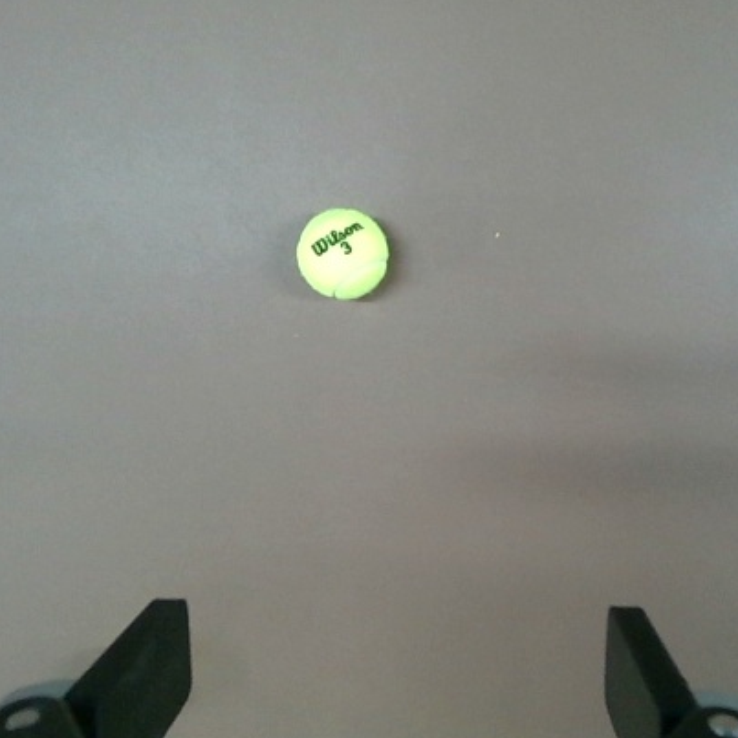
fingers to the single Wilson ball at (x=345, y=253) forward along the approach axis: 0.364m
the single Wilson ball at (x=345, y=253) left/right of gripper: left
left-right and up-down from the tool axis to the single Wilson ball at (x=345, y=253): left: 0.062m, up: 0.121m
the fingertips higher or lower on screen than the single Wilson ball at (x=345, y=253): lower
